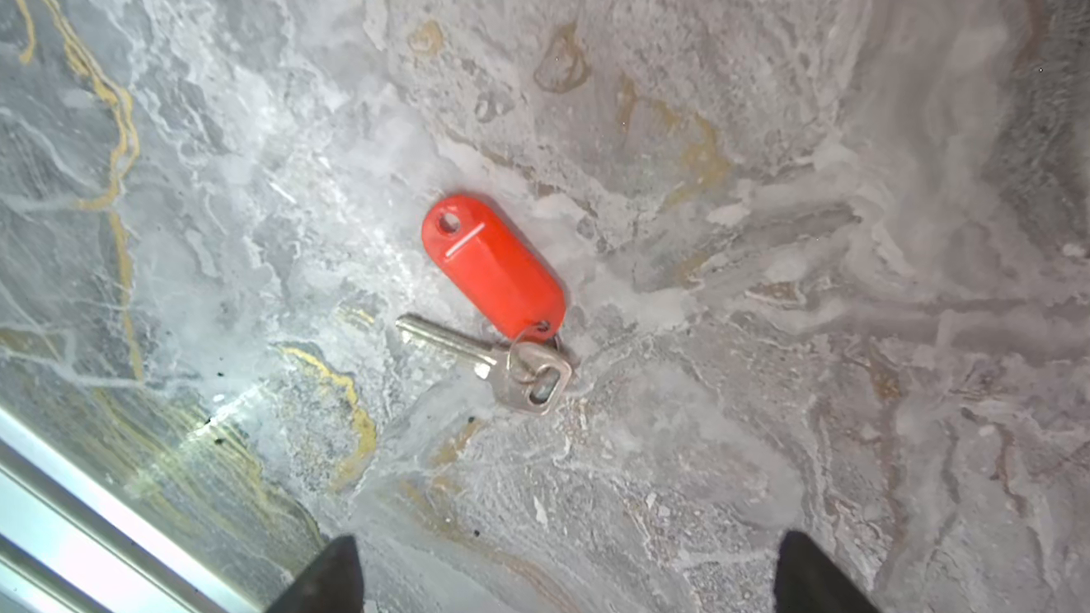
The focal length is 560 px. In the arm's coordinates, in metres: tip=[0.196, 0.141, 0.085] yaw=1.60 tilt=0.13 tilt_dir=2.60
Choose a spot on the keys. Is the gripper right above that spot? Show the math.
Keys: pixel (495, 271)
Spot straight below the gripper: (540, 337)
Offset right in the image ≈ -0.012 m
Offset up in the image ≈ 0.020 m
Image right, in the arm's axes = (cos(yaw), sin(yaw)) = (cos(1.60), sin(1.60)) = (-0.029, 1.000)
Image up, in the arm's axes = (-sin(yaw), cos(yaw)) = (-1.000, -0.029)
Move = offset right * image right + offset up * image up = -0.012 * (-0.029, 1.000) + 0.020 * (-1.000, -0.029) = (-0.020, -0.013) m
New position = tip + move = (0.196, 0.141) + (-0.020, -0.013) = (0.176, 0.128) m
Length of the move = sqrt((-0.020)^2 + (-0.013)^2) = 0.024 m
Lined up (within 0.02 m)? 0.024 >= 0.02, so no
